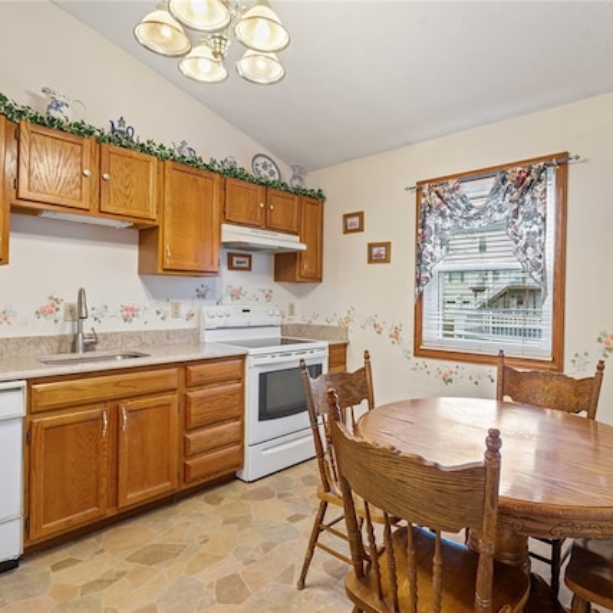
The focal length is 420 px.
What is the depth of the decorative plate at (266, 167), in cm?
364.7
